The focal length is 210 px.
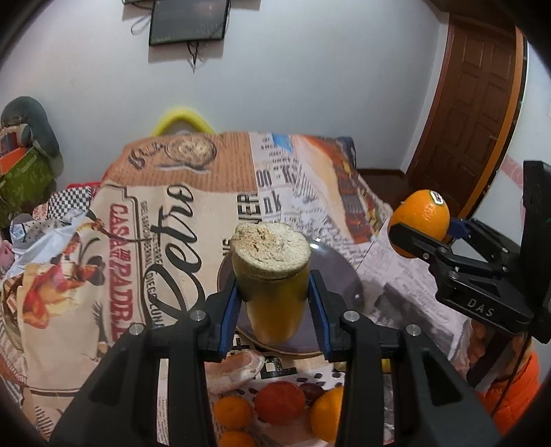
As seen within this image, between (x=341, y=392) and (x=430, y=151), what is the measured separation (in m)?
2.179

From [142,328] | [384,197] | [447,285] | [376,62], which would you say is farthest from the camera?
[384,197]

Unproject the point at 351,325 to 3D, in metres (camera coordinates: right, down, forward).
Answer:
(0.028, 0.038, 0.068)

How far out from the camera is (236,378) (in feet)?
0.531

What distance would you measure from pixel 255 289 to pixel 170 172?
38.6 cm

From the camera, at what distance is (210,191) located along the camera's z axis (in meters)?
0.400

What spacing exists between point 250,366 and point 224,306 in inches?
5.71

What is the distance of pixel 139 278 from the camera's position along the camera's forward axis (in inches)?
9.47

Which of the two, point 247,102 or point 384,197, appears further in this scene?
point 384,197

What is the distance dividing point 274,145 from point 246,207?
22.8 cm

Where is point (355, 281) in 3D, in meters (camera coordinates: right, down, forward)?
(0.114, 0.086, 0.280)

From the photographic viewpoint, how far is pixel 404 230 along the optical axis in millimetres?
137

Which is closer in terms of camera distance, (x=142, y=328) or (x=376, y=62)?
(x=142, y=328)

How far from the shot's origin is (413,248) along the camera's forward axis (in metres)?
0.128

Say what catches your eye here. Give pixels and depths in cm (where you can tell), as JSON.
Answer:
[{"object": "beer glass", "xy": [270, 272]}, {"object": "cloth", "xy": [138, 241], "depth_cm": 28.7}]

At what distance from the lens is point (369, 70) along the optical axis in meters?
1.137

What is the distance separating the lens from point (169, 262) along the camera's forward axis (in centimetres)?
26.4

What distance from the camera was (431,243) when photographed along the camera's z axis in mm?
119
